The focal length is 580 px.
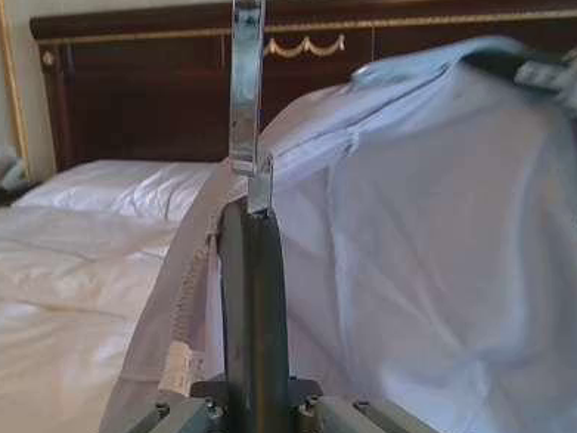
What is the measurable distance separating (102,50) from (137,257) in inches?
46.28

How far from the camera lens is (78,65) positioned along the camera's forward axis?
2104 mm

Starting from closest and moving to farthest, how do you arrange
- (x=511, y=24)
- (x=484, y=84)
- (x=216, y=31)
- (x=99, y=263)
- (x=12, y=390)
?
(x=484, y=84) → (x=12, y=390) → (x=99, y=263) → (x=511, y=24) → (x=216, y=31)

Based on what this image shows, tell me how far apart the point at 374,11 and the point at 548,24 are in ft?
1.51

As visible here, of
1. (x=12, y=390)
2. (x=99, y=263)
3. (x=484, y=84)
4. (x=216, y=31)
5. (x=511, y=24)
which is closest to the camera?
(x=484, y=84)

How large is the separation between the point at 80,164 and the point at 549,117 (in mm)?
2073

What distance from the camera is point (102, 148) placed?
2.17 m

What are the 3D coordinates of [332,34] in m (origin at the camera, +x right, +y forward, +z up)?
(0.128, 1.828, 0.547)

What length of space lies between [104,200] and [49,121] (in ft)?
2.29

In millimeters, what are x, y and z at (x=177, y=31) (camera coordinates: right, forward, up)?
(-372, 1956, 615)

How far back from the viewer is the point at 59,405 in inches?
30.57

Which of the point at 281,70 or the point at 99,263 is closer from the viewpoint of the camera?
the point at 99,263

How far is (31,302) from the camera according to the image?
3.666 feet

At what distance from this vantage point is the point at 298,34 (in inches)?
73.15

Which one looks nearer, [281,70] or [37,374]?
[37,374]

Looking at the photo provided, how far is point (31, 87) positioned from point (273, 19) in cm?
104.0

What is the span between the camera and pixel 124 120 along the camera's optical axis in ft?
6.93

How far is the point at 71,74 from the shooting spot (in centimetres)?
212.1

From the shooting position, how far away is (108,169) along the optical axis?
2.00 metres

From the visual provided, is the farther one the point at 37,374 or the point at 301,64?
the point at 301,64

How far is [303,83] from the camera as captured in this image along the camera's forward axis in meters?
1.90

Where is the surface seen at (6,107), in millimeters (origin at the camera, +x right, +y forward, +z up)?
(-1161, 2313, 454)

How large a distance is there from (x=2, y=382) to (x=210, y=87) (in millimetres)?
1351
